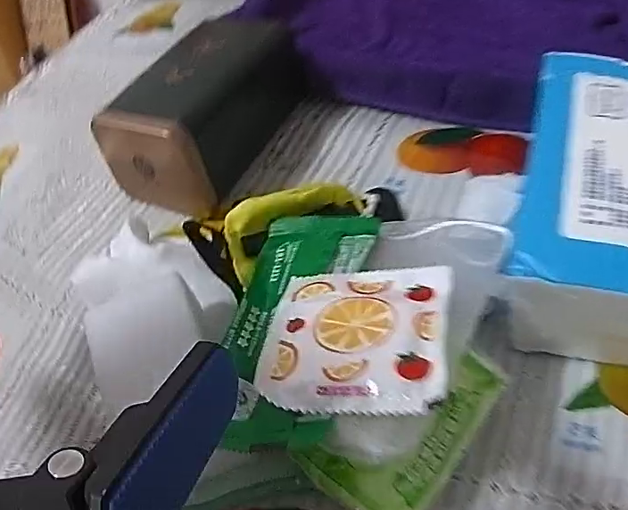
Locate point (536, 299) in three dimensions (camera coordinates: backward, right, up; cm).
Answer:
(-18.9, 8.0, -1.7)

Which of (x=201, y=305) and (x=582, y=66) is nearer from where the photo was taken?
(x=201, y=305)

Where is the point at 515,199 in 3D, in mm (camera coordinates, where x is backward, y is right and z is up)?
(-252, 97, 27)

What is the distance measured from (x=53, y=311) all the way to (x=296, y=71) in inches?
8.47

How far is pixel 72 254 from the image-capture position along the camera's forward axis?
1.046 feet

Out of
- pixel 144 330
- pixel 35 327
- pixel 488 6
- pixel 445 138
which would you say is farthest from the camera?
pixel 488 6

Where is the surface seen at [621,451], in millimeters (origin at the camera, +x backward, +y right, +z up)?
(-181, 114, -81)

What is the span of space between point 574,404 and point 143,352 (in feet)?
0.57

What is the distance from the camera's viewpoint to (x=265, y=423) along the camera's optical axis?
0.582 ft

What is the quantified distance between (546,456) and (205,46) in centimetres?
29.4

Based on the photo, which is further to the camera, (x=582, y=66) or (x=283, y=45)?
(x=283, y=45)

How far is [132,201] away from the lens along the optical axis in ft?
1.12

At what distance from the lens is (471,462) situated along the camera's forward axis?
19.6 cm

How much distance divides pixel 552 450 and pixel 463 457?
0.115 feet

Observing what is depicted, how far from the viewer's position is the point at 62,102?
1.482ft

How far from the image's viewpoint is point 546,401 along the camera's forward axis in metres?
0.20

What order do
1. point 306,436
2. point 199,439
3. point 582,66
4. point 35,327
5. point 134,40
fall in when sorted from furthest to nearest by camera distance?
1. point 134,40
2. point 35,327
3. point 582,66
4. point 306,436
5. point 199,439

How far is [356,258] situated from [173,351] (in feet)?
0.28

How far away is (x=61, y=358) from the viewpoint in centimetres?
27.1

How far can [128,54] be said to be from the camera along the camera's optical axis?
487 mm

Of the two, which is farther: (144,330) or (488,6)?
(488,6)

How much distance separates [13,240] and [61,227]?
0.04 m

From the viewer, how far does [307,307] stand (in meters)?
0.20
